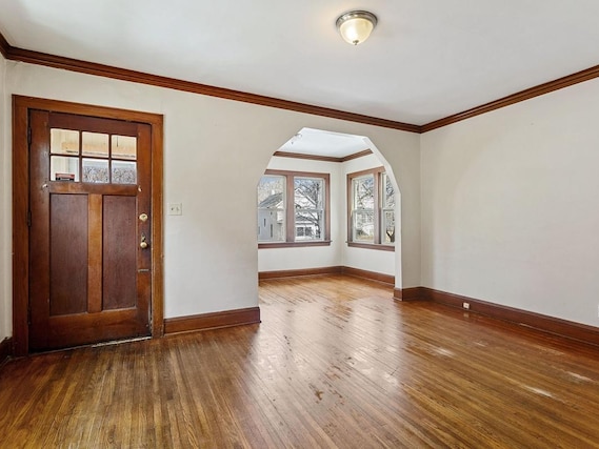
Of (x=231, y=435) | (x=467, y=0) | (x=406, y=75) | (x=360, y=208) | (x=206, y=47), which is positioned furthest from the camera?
(x=360, y=208)

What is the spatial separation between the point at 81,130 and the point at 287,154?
4110mm

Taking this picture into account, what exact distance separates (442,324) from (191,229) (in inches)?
117

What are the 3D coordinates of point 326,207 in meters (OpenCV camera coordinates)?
(0.60, -0.37, 7.32)

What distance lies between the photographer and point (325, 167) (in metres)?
7.27

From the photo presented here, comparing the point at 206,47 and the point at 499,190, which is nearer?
the point at 206,47

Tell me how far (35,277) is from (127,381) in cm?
136

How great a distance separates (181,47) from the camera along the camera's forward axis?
2813mm

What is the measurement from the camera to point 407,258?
4.98m

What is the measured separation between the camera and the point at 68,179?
307cm

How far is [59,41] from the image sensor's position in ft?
8.93

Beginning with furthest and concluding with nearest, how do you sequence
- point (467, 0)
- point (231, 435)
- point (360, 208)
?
point (360, 208)
point (467, 0)
point (231, 435)

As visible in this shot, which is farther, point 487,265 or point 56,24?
point 487,265

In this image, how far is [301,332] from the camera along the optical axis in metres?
3.53

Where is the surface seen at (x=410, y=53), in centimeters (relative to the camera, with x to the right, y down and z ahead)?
(96, -148, 289)

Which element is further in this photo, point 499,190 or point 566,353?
point 499,190

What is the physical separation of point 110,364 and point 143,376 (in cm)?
44

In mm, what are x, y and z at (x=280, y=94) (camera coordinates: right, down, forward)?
(-213, -1476, 3793)

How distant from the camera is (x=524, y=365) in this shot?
2698 millimetres

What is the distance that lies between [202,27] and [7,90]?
5.92 feet

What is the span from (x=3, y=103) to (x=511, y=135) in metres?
5.03

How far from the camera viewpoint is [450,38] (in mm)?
2639

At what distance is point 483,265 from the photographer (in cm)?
421
